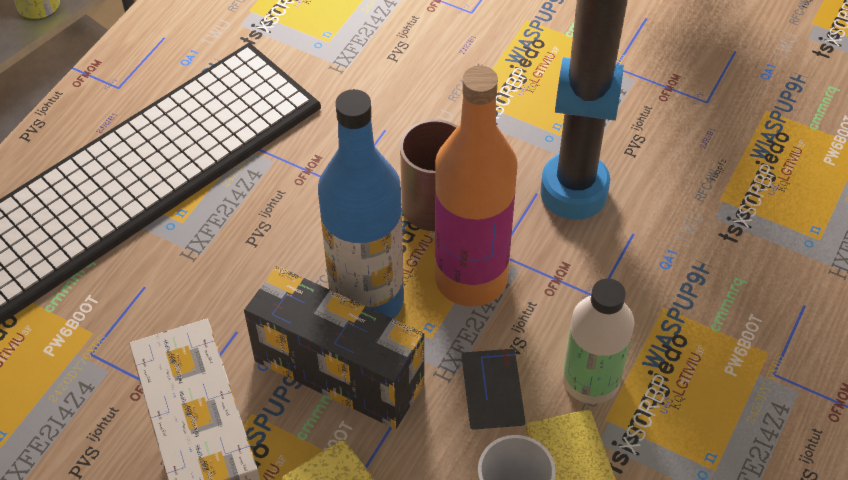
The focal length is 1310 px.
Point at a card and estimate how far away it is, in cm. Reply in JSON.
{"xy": [493, 389], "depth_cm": 128.2}
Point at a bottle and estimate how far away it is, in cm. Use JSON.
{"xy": [362, 213], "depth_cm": 117.0}
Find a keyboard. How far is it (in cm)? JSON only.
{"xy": [141, 171], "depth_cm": 142.3}
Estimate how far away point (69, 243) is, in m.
1.37
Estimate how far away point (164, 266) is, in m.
1.37
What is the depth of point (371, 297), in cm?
127.8
